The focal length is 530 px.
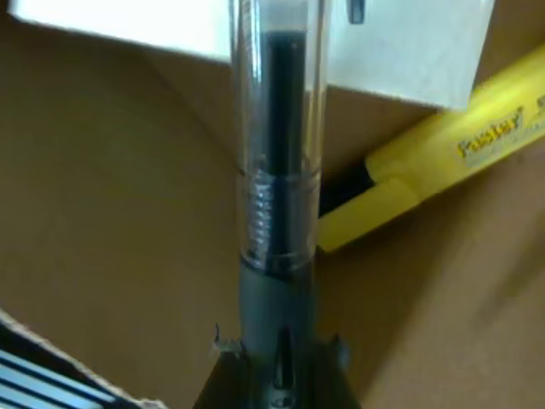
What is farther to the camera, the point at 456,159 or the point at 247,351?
the point at 456,159

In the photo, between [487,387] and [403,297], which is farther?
[403,297]

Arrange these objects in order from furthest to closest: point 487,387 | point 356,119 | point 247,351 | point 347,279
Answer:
point 347,279
point 356,119
point 487,387
point 247,351

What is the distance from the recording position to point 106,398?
0.934 feet

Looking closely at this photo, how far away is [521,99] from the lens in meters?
0.167

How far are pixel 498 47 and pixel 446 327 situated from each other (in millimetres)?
90

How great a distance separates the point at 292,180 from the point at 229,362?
0.030m

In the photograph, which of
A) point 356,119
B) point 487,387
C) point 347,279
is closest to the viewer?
point 487,387

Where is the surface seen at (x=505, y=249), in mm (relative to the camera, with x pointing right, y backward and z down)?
(77, -174, 15)

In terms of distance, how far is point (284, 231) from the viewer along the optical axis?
7.7 cm

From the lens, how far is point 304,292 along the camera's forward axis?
83 millimetres

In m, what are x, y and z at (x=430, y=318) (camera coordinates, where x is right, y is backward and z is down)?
(0.053, -0.177, 0.038)

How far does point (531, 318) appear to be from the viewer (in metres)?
0.155

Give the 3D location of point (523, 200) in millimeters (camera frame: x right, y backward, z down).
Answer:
(87, -180, -2)

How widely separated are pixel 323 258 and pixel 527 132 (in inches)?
3.74

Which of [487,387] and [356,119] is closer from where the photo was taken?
[487,387]

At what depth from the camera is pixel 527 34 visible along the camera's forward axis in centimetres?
15.7

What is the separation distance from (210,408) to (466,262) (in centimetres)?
13.5

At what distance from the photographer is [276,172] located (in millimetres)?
73

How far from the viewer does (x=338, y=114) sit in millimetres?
179

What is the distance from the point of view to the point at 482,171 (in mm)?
191

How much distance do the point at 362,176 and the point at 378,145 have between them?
0.54 inches

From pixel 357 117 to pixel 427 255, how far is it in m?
0.058
